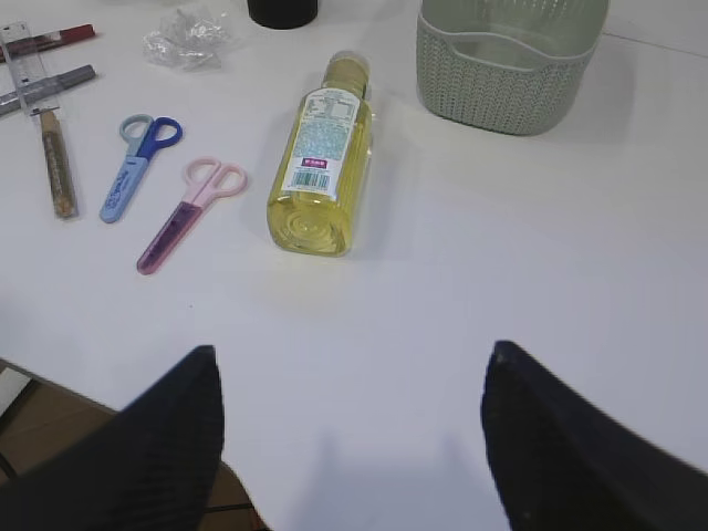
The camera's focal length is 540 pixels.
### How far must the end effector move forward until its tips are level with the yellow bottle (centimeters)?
28.6 centimeters in the pointing direction.

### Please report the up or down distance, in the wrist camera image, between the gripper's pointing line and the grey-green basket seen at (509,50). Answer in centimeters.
Approximately 3.5 centimeters up.

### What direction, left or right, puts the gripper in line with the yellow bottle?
From what I can see, left.

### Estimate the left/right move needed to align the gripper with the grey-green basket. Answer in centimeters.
Close to 13.1 centimeters right.

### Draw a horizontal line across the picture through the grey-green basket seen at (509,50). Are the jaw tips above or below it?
In the picture, the jaw tips are below the grey-green basket seen at (509,50).

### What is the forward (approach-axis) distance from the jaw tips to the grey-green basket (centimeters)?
The grey-green basket is 35.1 centimeters ahead.

